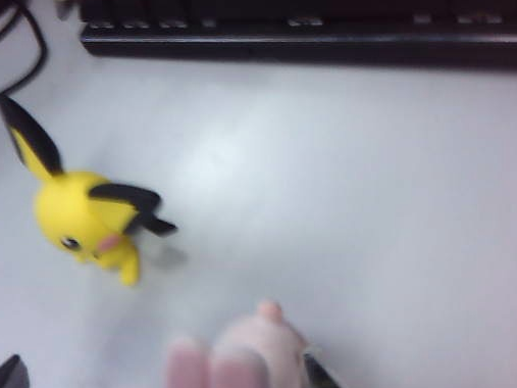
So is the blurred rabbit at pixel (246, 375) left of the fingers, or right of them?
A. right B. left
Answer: A. right
